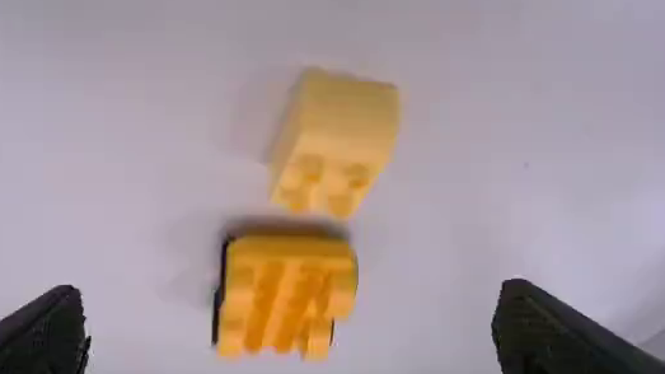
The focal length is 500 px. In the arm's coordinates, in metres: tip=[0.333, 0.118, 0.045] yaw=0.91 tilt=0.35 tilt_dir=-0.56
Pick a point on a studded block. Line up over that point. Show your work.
Studded block: pixel (343, 122)
Where the gripper would land: (281, 52)
Gap right in the image ≈ 0.019 m
Gap up in the image ≈ -0.017 m
Image right, in the arm's axes = (cos(yaw), sin(yaw)) = (cos(0.91), sin(0.91)) = (0.614, 0.790)
Image up, in the arm's axes = (-sin(yaw), cos(yaw)) = (-0.790, 0.614)
Move = gap right * image right + gap up * image up = 0.019 * (0.614, 0.790) + (-0.017) * (-0.790, 0.614) = (0.025, 0.005) m
Goal = tip + move = (0.333, 0.118) + (0.025, 0.005) = (0.358, 0.123) m
Distance to move = sqrt(0.025^2 + 0.005^2) = 0.025 m
Lined up before the move (within 0.02 m)? 0.025 >= 0.02, so no
